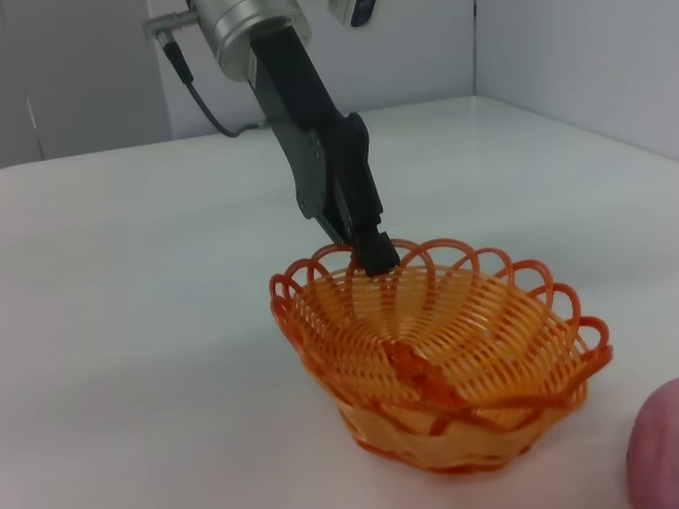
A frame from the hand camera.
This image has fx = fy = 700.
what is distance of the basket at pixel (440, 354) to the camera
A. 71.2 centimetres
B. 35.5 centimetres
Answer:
B. 35.5 centimetres
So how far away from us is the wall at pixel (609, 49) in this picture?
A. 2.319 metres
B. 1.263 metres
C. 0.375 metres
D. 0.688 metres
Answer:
D. 0.688 metres
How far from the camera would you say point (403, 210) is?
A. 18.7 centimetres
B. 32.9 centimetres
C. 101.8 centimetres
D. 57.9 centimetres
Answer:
D. 57.9 centimetres
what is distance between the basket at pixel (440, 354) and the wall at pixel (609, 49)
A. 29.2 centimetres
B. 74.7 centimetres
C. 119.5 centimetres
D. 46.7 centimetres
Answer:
D. 46.7 centimetres
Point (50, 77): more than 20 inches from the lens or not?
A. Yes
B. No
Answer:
A. Yes
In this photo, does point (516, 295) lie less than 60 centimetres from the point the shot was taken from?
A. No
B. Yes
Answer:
B. Yes
